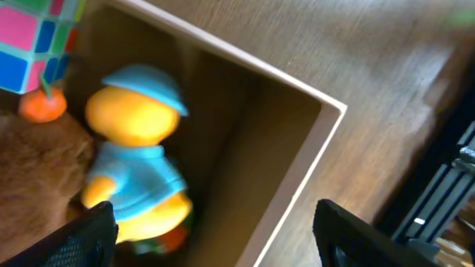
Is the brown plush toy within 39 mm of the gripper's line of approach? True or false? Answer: False.
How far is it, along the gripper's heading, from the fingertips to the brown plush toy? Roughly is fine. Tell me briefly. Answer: 35 mm more.
